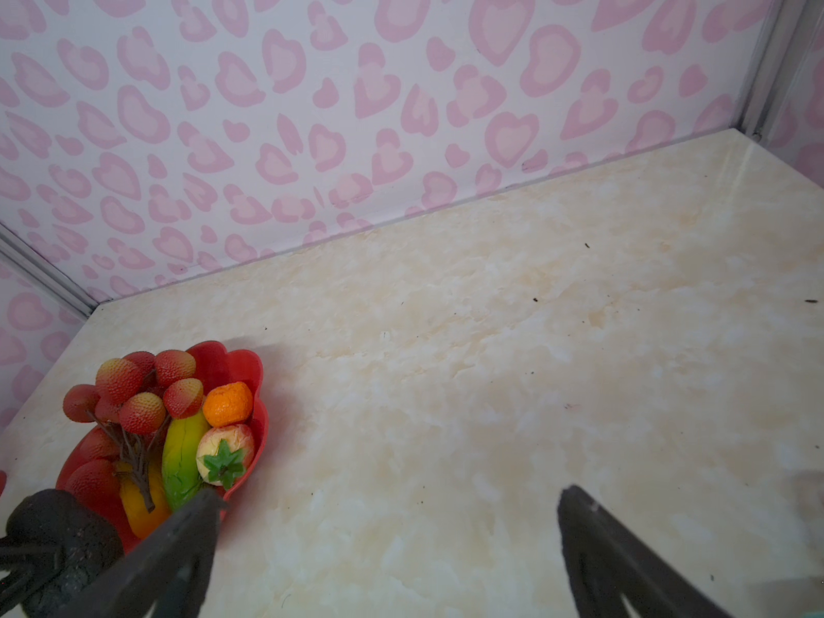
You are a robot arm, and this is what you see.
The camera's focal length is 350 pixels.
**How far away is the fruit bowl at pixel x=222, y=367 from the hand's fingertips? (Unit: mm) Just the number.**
370

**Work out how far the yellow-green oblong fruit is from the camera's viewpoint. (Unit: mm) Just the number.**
330

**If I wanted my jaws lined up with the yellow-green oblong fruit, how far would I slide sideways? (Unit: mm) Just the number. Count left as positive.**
192

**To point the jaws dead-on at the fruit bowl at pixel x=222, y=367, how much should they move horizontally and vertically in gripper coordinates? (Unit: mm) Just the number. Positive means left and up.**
[189, -155]

